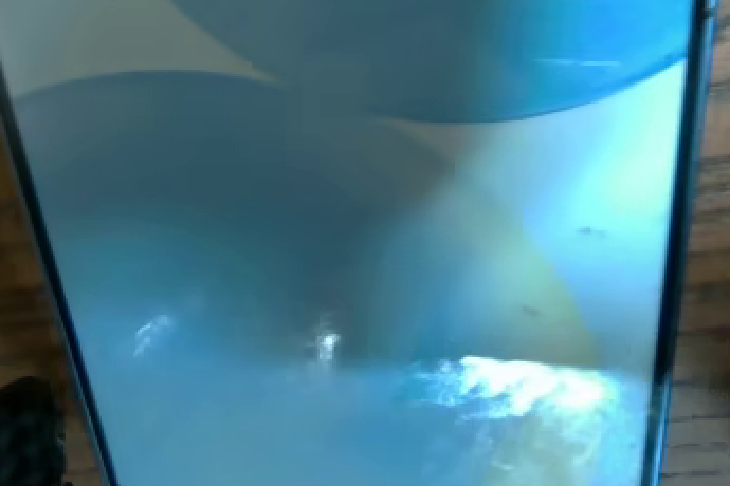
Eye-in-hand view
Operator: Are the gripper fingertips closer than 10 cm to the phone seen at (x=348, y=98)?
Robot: yes
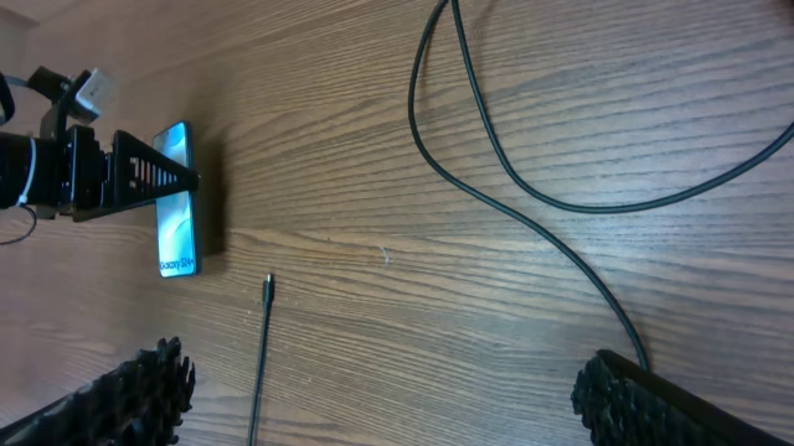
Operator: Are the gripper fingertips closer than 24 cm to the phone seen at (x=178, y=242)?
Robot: no
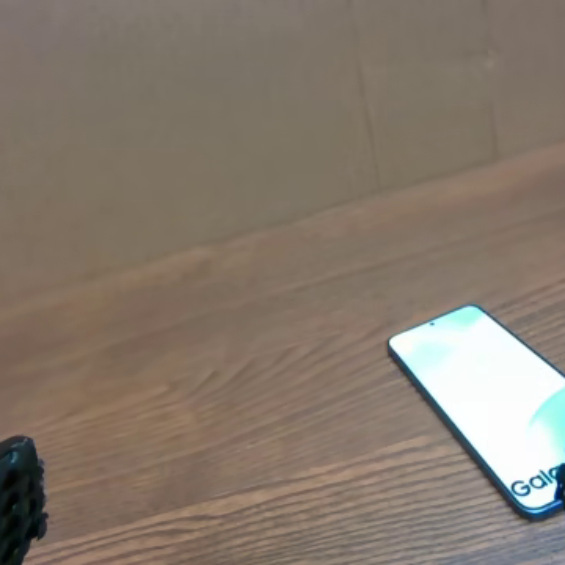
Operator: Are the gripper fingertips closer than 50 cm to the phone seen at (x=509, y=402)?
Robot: yes
